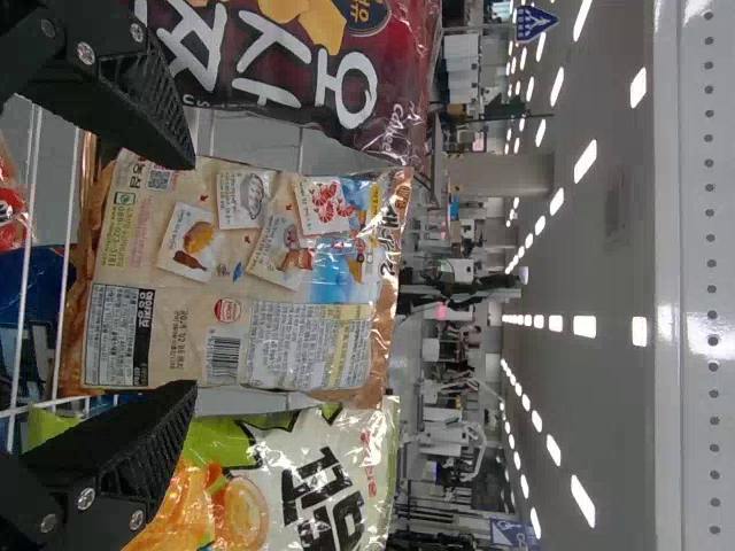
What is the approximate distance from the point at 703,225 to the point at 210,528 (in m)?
0.351

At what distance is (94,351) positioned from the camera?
0.831 ft

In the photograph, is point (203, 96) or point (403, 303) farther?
point (403, 303)

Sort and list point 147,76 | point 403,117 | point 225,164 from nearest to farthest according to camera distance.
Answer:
point 147,76 → point 225,164 → point 403,117

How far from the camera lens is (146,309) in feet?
0.837

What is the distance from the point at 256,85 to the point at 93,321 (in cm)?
16.9

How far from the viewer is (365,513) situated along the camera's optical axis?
30.7 centimetres

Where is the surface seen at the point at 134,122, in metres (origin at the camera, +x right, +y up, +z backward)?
(-0.068, 0.043, -0.129)

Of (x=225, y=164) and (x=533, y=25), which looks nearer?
(x=225, y=164)

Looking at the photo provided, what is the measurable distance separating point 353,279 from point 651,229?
0.196 m

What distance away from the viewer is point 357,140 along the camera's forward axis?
0.321m

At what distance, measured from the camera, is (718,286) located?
0.278m

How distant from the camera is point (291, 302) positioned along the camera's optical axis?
0.891ft

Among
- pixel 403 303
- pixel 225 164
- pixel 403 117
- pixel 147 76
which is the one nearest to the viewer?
pixel 147 76

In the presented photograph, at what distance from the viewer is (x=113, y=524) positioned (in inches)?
3.80

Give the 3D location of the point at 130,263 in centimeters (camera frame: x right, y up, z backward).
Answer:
(-13.7, 0.5, -25.4)

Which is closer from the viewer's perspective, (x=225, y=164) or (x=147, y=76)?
(x=147, y=76)

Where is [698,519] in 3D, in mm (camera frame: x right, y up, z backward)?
(197, -149, -271)

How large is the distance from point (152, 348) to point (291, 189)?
0.122 m

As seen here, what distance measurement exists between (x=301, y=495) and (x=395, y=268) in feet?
0.516

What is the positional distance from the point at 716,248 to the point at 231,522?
34.0 centimetres

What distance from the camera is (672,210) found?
28.6 centimetres

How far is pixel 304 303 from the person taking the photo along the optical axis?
27.4 centimetres
